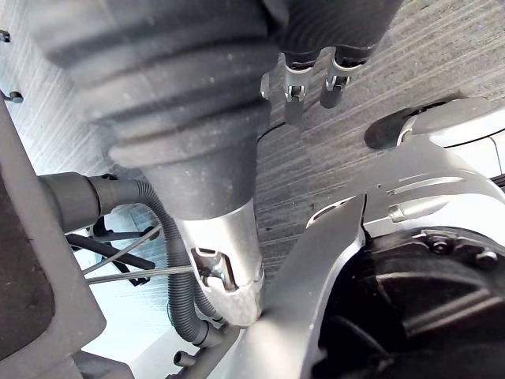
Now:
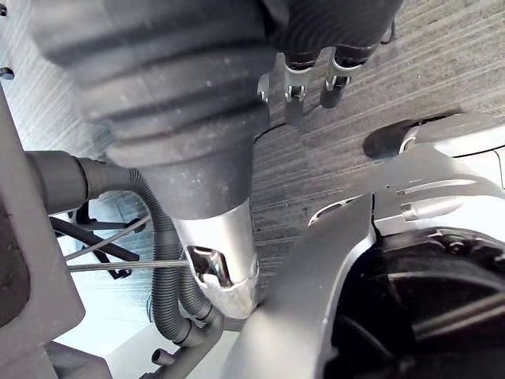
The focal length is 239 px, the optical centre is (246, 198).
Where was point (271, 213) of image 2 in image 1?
[278, 212]
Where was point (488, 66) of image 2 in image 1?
[486, 47]
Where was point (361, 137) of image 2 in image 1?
[362, 130]
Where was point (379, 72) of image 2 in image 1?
[375, 63]
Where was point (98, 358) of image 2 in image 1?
[121, 364]
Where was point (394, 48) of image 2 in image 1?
[388, 38]
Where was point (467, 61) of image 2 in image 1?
[464, 44]
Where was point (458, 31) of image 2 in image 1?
[451, 14]
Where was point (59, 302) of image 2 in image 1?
[82, 315]
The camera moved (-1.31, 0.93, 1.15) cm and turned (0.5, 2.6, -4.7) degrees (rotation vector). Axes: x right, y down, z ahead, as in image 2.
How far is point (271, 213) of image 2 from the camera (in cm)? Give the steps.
In image 1: (278, 212)
Lens distortion: small
Corrected for the turn = (278, 212) rotated by (-0.5, -2.6, 4.7) degrees = (266, 216)
Parallax in x = 266 - 271 = -5 px, too small to triangulate
Depth by eye ≈ 71.2 cm
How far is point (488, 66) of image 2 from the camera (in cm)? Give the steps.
In image 1: (486, 47)
Lens distortion: too large to triangulate
Depth by eye ≈ 44.2 cm
